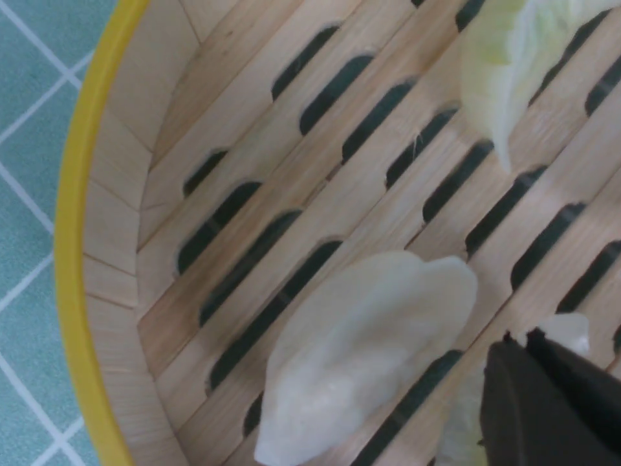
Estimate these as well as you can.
Depth-wise, which is further back, the point at [135, 251] or the point at [72, 266]? The point at [135, 251].
Can you tell how far the point at [290, 33] is from the camera (millimetres)? 186 mm.
Along the viewing direction, how far away is the point at [130, 198] (millimetres)? 169 mm.
Let me know the depth of the point at [245, 193]. (Unit: millimetres) 179 mm.
